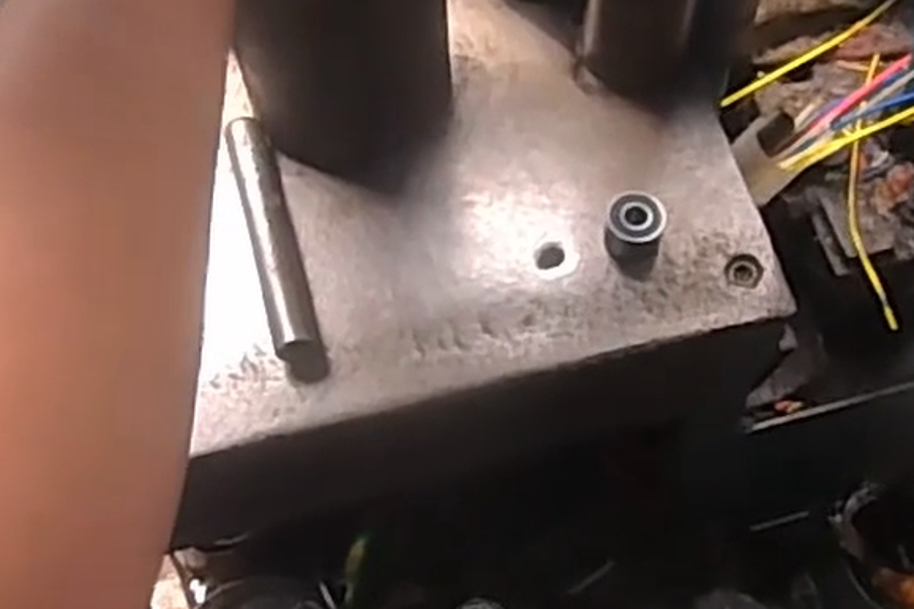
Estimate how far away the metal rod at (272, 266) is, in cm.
55.0
